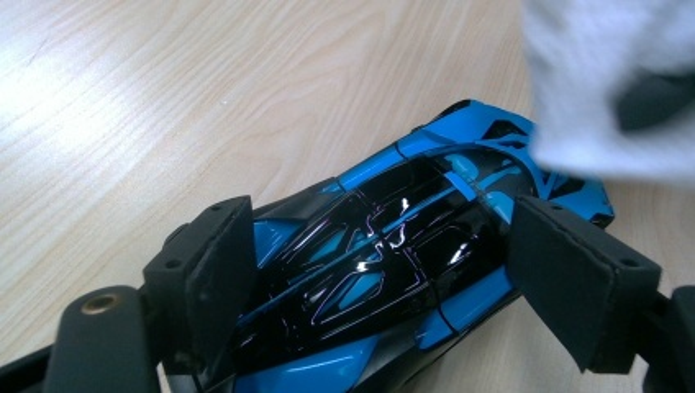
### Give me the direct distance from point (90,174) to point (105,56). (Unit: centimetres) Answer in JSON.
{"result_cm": 8.8}

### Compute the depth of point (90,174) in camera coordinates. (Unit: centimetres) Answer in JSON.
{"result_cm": 15.6}

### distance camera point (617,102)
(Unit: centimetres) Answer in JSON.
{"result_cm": 9.0}

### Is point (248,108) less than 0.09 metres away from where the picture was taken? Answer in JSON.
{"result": false}

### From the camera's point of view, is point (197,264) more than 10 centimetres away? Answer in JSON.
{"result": false}

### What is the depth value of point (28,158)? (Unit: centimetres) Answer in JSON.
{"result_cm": 16.2}

